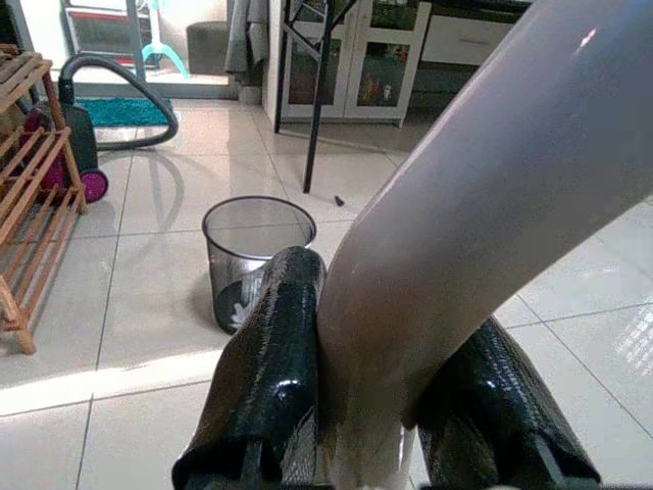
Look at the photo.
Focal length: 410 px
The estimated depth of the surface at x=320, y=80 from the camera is 123.4 cm.
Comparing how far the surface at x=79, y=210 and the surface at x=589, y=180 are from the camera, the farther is the surface at x=79, y=210.
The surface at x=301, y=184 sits 146.1 cm from the camera.
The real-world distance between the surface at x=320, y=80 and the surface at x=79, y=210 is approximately 78.8 cm.
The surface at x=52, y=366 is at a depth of 80.2 cm.
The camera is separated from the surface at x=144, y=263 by 104.9 cm.
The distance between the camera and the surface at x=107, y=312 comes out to 91.6 cm.
